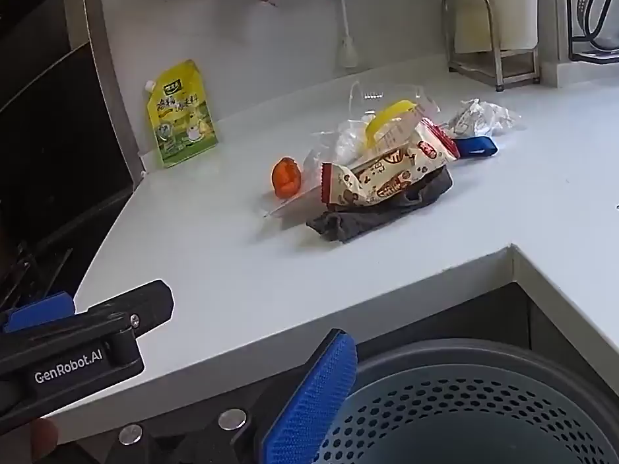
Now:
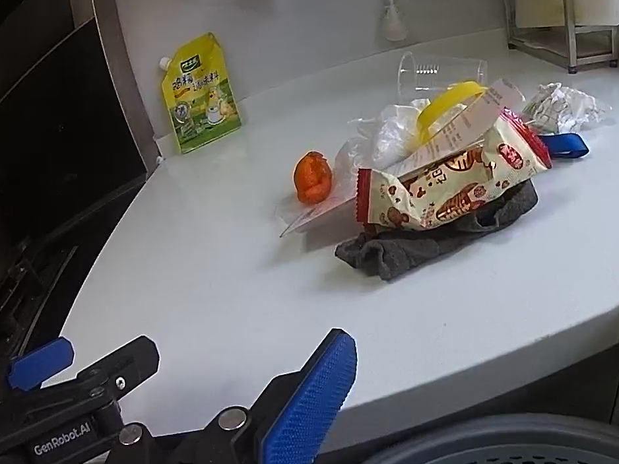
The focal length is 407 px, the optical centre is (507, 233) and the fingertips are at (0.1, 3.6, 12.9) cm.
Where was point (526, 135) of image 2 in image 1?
[438, 135]
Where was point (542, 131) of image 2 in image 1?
[460, 136]
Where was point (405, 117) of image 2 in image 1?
[356, 129]
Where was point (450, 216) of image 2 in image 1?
[387, 193]
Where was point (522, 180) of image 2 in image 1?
[437, 167]
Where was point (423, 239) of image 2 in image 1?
[369, 212]
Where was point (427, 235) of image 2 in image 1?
[371, 209]
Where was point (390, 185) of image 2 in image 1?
[344, 174]
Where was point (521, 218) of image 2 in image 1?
[440, 197]
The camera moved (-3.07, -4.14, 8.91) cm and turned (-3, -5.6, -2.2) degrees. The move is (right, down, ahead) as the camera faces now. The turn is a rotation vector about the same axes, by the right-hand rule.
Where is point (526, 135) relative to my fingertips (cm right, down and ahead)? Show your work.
In image 1: (438, 135)
Lens distortion: too large to triangulate
Estimated depth: about 22.9 cm
Right of the camera = (x - centre x) * depth / focal length = (526 - 507) * 22.9 / 407 = 1.1 cm
Down from the camera = (y - centre y) * depth / focal length = (135 - 233) * 22.9 / 407 = -5.5 cm
Offset = (right, down, depth) - fingertips = (1.1, -5.5, 22.9) - (0.1, 3.6, 12.9) = (1.0, -9.1, 10.0) cm
Would closing now pinch that exact spot? no
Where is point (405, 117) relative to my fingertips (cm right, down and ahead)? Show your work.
In image 1: (356, 129)
Lens distortion: too large to triangulate
Estimated depth: about 30.5 cm
Right of the camera: about -8.0 cm
Down from the camera: about -9.1 cm
Offset = (right, down, depth) - fingertips = (-8.0, -9.1, 30.5) - (0.1, 3.6, 12.9) = (-8.1, -12.7, 17.6) cm
Would closing now pinch that exact spot? no
